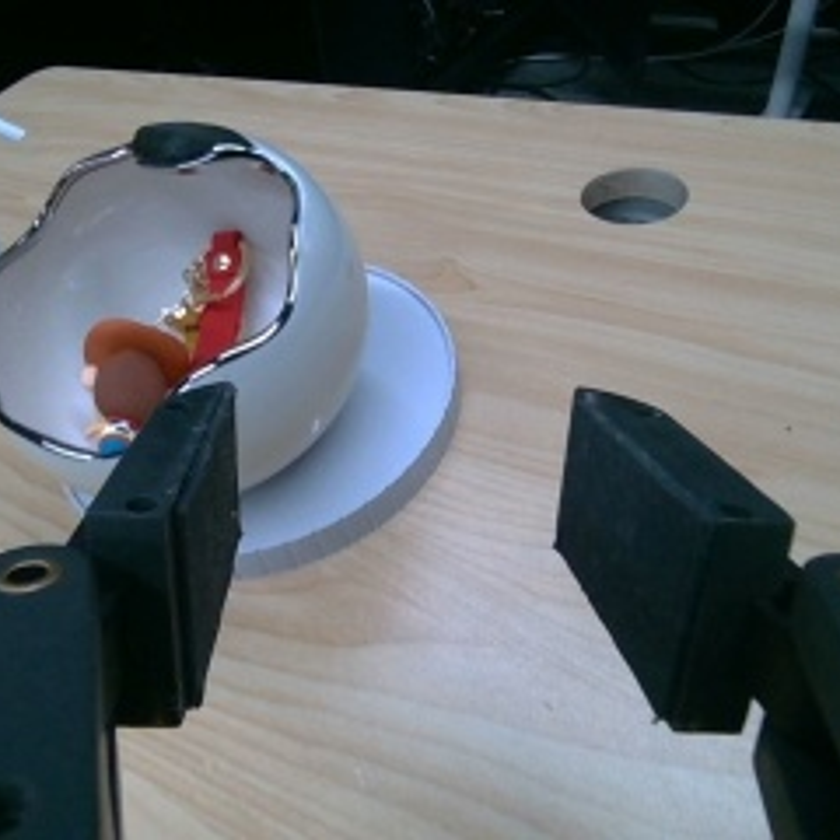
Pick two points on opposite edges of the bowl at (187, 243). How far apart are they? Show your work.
Actual span ≈ 12.1 cm
Edge pixels: (54, 474), (304, 168)
Apparent span = √((304 - 54)² + (474 - 168)²) = 395 px
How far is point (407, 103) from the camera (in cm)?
48.2
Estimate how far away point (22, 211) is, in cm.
49.4
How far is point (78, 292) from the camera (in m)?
0.296
